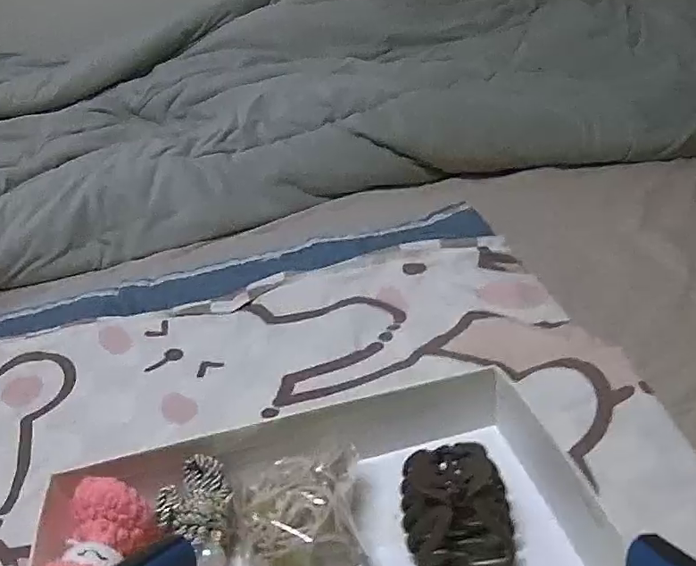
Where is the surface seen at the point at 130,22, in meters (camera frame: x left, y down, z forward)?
(0.428, -0.515, 1.179)

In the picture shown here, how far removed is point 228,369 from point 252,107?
17.30 inches

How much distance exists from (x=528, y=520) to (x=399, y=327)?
238 mm

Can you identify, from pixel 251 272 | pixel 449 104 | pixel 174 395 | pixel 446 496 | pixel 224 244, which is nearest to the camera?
pixel 446 496

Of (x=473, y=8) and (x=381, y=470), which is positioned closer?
(x=381, y=470)

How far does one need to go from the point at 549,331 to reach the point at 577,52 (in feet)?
2.12

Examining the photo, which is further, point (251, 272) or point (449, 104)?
point (449, 104)

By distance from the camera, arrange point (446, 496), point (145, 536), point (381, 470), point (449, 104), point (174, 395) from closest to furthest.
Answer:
point (446, 496), point (145, 536), point (381, 470), point (174, 395), point (449, 104)

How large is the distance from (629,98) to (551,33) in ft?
0.63

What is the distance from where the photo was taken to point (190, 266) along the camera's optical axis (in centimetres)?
76.6

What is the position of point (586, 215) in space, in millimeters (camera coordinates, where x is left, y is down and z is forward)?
(-287, -87, 769)

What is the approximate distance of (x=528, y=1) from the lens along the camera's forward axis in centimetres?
109.1

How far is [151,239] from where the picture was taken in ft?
2.66

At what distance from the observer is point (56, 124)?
3.141ft

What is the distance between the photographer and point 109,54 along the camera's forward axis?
106.1cm

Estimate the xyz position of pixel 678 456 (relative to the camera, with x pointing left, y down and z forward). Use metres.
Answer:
(-0.212, 0.108, 0.377)

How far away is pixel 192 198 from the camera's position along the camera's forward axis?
0.82m

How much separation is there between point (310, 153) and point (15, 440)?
0.51 metres

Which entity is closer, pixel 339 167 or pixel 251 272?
pixel 251 272

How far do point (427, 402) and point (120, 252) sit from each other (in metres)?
0.51

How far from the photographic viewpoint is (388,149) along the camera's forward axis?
869mm

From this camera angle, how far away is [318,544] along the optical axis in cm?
33.7

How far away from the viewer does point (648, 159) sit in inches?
35.42
